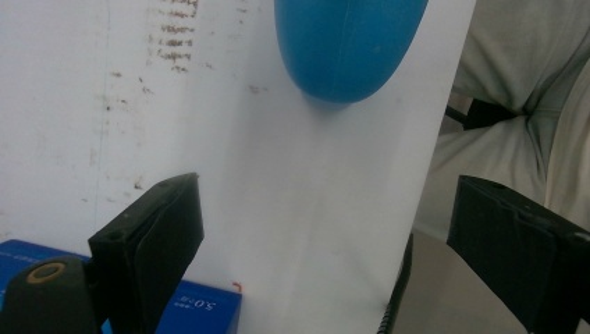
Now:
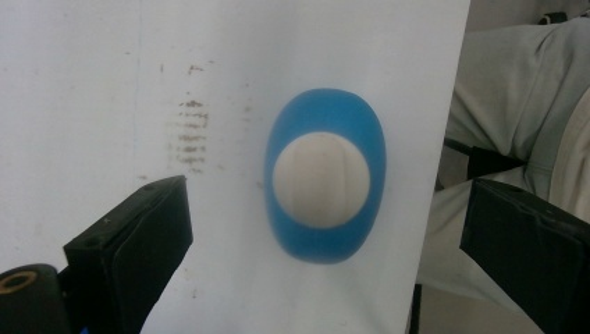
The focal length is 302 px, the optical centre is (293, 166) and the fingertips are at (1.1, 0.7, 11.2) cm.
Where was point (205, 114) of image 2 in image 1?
[194, 1]
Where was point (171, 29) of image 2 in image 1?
out of view
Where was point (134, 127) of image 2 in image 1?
[108, 12]
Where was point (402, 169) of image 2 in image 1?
[416, 78]
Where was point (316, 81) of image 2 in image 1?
out of view
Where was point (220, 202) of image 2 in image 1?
[206, 107]
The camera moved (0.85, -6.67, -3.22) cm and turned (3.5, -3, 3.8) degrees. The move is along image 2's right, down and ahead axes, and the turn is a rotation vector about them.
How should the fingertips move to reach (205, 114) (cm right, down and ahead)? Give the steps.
In image 1: (194, 1)
Lens distortion: small
With the camera's turn undone = (194, 1) rotated by (-3.5, 3, -3.8) degrees = (204, 33)
Disparity in y = 33 - 114 = -81 px
Pixels from centre = 33 - 166 = -133 px
Depth = (focal length * move down - pixels from centre * move ahead) / disparity = (302 * (-6.67) - (-133) * (-3.22)) / (-81) = (-2014.34 - 428.26) / (-81) = -2442.6 / (-81) = 30.2 cm
Right of the camera = (x - centre x) * depth / focal length = (205 - 293) * 30.2 / 302 = -8.8 cm
Down from the camera = (y - centre y) * depth / focal length = (114 - 166) * 30.2 / 302 = -5.2 cm
Offset = (right, down, depth) - fingertips = (-8.8, -5.2, 30.2) - (1.1, 0.7, 11.2) = (-9.9, -5.9, 19.0) cm
Between the fingers? no
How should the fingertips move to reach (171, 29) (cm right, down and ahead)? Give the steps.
In image 1: out of view, so can't triangulate
Depth ~ 28.9 cm
Right of the camera ~ -11.8 cm
Down from the camera ~ -13.2 cm
Offset = (right, down, depth) - fingertips = (-11.8, -13.2, 28.9) - (1.1, 0.7, 11.2) = (-12.9, -13.9, 17.7) cm
Between the fingers? no
